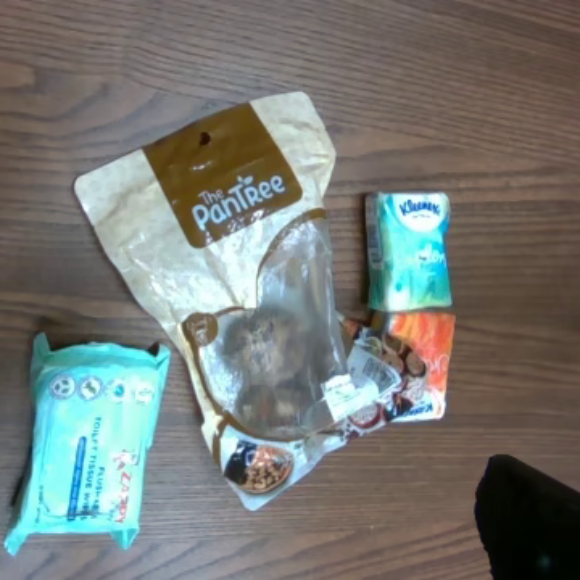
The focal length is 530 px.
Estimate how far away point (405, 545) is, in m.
0.401
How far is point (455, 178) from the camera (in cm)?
36.4
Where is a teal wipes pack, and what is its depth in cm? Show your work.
Position in the image: (99, 381)
Edge pixels: (75, 531), (103, 343)
Size in pixels = sqrt((103 - 75)**2 + (531 - 343)**2) = 190 px
True size ~ 10.8 cm
Distance from the camera = focal length * true size / size in pixels = 530 * 10.8 / 190 = 30.1 cm
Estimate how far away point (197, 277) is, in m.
0.297
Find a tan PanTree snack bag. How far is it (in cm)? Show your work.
Position in the image: (202, 207)
Edge pixels: (183, 129), (336, 422)
Size in pixels = sqrt((336 - 183)**2 + (422 - 129)**2) = 331 px
True size ~ 19.0 cm
Distance from the camera = focal length * true size / size in pixels = 530 * 19.0 / 331 = 30.4 cm
